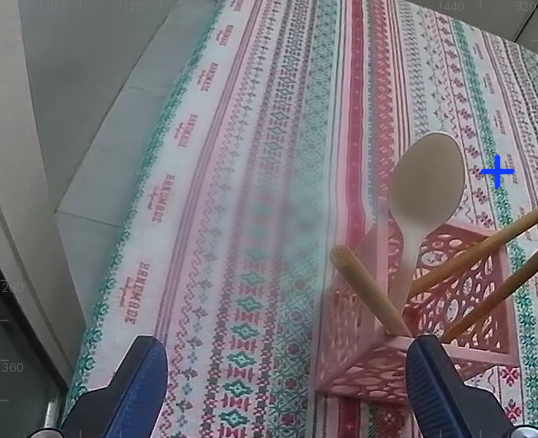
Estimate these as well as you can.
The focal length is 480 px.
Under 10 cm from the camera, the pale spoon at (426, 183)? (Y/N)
N
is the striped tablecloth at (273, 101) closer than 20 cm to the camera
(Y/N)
N
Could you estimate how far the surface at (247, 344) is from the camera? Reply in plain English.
Somewhere near 28.1 cm.
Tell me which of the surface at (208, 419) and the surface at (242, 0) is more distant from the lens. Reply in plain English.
The surface at (242, 0) is farther.
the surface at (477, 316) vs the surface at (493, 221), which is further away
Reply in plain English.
The surface at (493, 221) is deeper.
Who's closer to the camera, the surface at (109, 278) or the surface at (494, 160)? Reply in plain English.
Looks like the surface at (109, 278).
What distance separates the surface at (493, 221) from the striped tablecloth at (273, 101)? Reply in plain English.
Straight line: 22.3 cm.
